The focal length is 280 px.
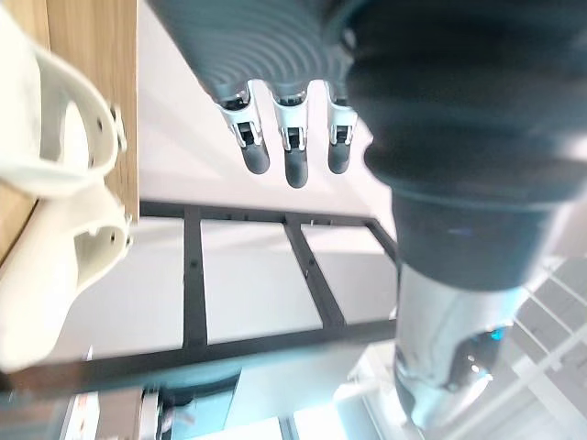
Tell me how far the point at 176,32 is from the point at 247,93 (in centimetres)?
2.5

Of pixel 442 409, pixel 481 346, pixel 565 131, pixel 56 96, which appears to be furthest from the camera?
pixel 56 96

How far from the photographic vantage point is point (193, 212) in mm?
451

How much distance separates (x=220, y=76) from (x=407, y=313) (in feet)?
0.271

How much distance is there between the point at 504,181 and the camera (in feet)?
0.171

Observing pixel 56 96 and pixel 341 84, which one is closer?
pixel 341 84

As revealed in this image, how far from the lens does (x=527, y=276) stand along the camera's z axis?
6.0 centimetres

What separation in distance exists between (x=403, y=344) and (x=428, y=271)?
0.033 metres

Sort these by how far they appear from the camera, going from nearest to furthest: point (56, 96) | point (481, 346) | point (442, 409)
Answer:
point (481, 346) → point (442, 409) → point (56, 96)

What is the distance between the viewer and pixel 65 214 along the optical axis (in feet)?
0.724

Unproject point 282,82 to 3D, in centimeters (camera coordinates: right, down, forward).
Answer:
(-0.5, -3.7, 7.1)

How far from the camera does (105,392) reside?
0.221 metres

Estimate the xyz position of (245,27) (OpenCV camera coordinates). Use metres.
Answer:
(-0.012, -0.041, 0.057)

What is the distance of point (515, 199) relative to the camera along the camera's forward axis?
0.052 metres

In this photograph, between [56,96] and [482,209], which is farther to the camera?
[56,96]

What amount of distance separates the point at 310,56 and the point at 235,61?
0.019 m

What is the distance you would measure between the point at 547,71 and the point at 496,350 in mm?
65

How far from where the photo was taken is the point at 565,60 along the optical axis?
0.044m

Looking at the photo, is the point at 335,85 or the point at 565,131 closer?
the point at 565,131

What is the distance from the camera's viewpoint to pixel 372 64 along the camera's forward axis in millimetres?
55

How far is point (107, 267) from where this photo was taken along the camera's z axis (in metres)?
0.250

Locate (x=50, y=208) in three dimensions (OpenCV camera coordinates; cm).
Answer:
(-20.0, -1.5, 22.1)

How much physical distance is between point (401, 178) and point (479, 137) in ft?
0.050
